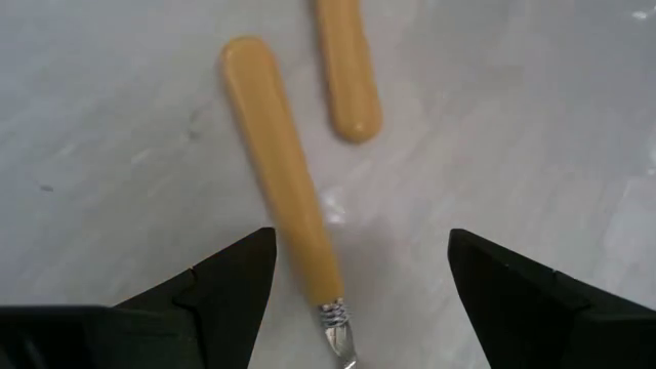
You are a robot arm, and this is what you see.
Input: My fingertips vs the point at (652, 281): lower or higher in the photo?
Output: The fingertips are higher in the photo.
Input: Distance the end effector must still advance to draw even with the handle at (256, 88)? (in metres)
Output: Around 0.023 meters forward.
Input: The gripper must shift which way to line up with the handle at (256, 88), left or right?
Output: Looks like left.
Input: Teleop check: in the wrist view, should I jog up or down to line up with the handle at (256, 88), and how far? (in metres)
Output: Estimate: 0.047 meters up.
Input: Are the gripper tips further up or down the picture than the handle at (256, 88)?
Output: In the picture, the gripper tips appear further down.
